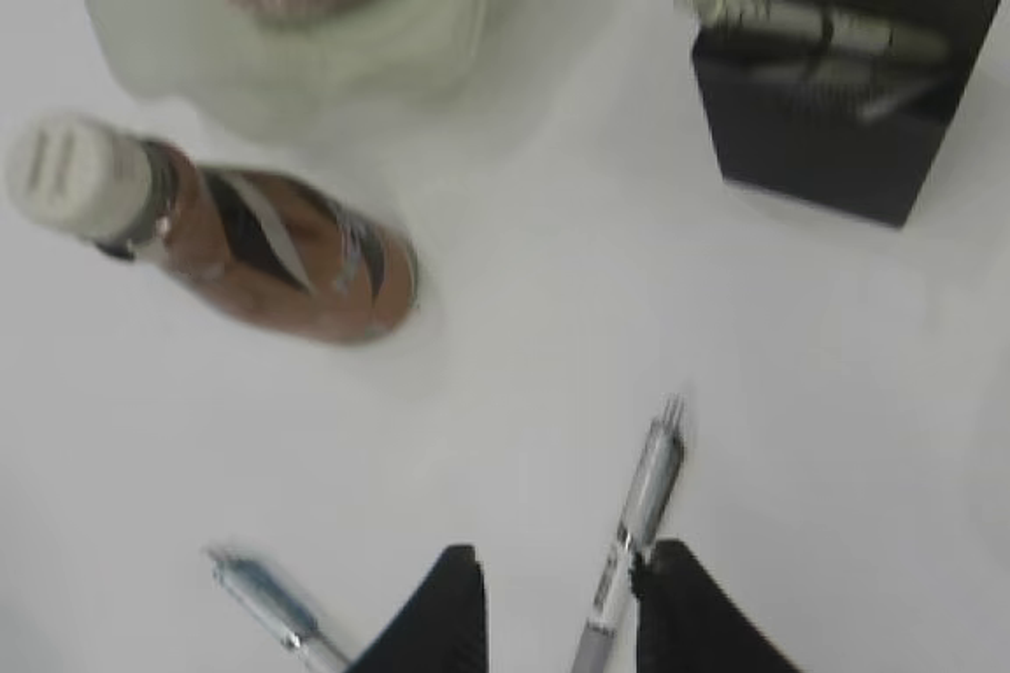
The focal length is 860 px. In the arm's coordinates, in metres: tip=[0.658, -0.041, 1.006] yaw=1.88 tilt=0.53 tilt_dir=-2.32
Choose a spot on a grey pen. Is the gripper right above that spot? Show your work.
Grey pen: pixel (663, 454)
Spot straight below the gripper: (700, 467)
Error right in the image ≈ -0.013 m
Error up in the image ≈ 0.005 m
Image right, in the arm's axes = (cos(yaw), sin(yaw)) = (cos(1.88), sin(1.88)) = (-0.304, 0.953)
Image up, in the arm's axes = (-sin(yaw), cos(yaw)) = (-0.953, -0.304)
Move = error right * image right + error up * image up = -0.013 * (-0.304, 0.953) + 0.005 * (-0.953, -0.304) = (-0.001, -0.014) m
Goal = tip + move = (0.658, -0.041) + (-0.001, -0.014) = (0.657, -0.055) m
Length of the move = sqrt((-0.001)^2 + (-0.014)^2) = 0.014 m
Lined up (within 0.02 m)? 0.014 < 0.02, so yes
